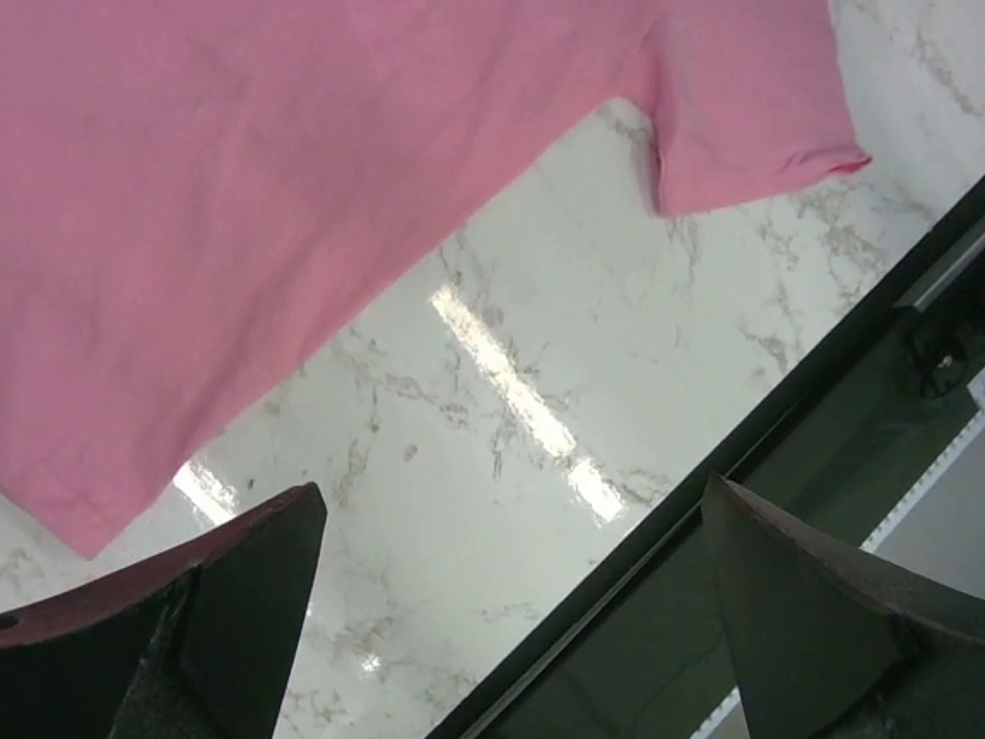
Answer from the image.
### To slide the pink cloth @ <200, 178> toward the centre of the photo, which side of it should you push on, right or left?
left

### The pink cloth @ <200, 178> lands on which side, left or right, if the image is flipped side-to-side?
right

